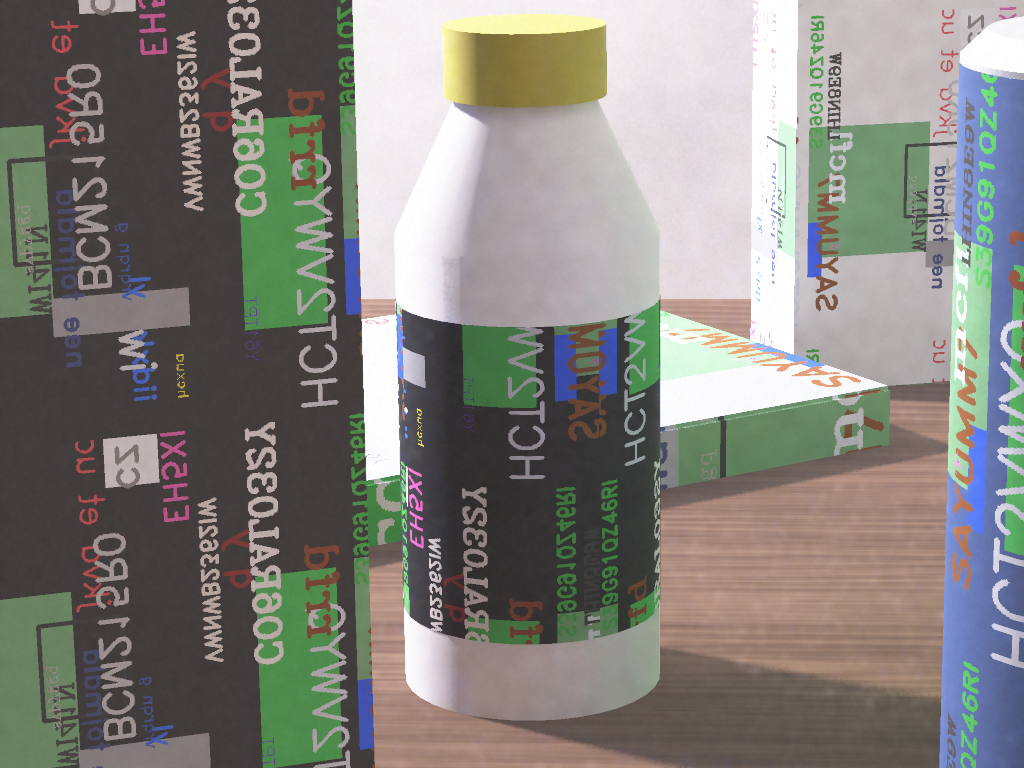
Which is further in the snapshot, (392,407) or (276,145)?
(392,407)

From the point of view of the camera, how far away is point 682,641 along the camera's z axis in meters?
0.534

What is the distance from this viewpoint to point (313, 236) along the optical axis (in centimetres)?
34.0

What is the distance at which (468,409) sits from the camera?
0.481 m

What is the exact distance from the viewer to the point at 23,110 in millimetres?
325

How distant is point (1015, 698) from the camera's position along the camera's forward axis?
1.343 ft

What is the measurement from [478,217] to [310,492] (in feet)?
0.444

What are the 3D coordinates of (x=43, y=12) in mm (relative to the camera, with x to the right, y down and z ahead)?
(-57, -45, 323)

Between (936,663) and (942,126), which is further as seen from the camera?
(942,126)

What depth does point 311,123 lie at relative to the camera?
13.25 inches

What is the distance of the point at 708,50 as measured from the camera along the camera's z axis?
37.20 inches

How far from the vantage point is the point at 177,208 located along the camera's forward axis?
1.095 feet

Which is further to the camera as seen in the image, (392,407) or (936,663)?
(392,407)

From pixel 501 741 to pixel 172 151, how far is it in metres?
0.184

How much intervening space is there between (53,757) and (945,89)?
0.418m

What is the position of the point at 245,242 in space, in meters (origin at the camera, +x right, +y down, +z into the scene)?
(-0.034, -0.018, 0.338)

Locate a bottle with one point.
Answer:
[529, 386]

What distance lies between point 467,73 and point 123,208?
0.155m
